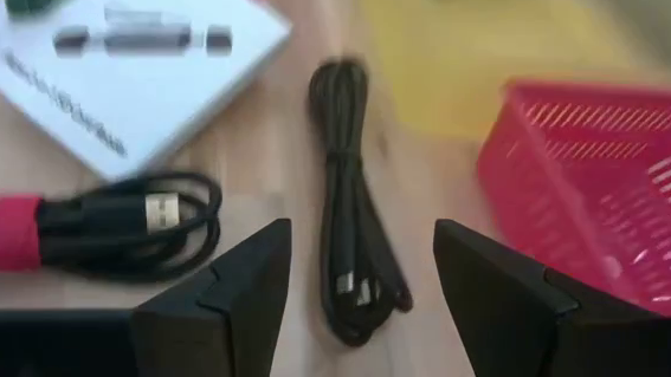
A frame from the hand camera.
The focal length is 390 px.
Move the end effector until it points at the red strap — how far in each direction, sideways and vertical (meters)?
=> Left: 0.114m, then down: 0.009m.
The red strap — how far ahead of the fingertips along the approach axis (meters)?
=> Roughly 0.009m.
